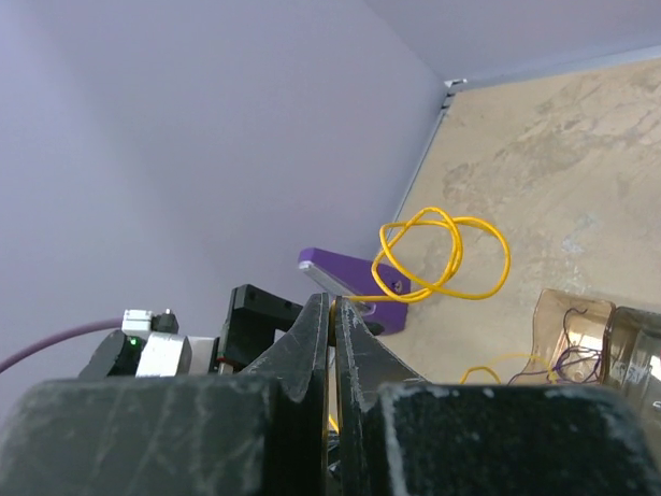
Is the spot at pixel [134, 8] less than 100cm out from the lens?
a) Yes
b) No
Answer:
a) Yes
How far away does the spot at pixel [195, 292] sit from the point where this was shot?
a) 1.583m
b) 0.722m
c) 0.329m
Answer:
b) 0.722m
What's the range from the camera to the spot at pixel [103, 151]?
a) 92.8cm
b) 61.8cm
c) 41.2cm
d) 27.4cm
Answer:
b) 61.8cm
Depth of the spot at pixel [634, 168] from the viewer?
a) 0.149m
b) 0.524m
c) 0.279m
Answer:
b) 0.524m
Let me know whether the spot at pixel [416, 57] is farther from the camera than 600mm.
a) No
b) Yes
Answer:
b) Yes
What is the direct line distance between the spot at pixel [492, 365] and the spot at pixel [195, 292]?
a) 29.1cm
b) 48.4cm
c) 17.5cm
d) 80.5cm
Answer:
b) 48.4cm
